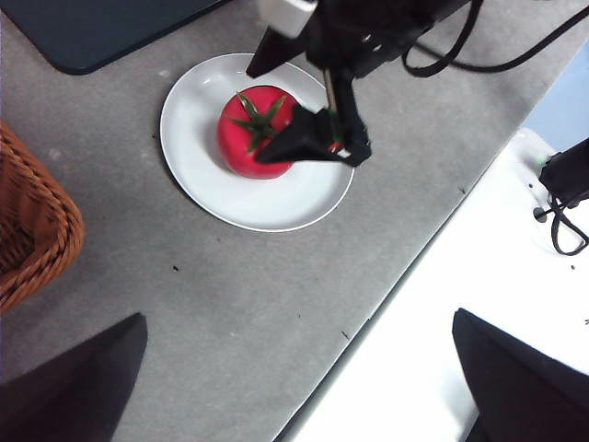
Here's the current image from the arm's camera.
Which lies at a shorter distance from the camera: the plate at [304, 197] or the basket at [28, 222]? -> basket
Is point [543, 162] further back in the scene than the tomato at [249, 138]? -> Yep.
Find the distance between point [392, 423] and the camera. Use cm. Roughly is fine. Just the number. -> 36
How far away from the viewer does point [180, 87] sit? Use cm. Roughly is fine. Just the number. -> 39
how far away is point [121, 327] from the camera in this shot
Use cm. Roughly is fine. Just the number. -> 11
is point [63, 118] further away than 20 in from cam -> Nope.
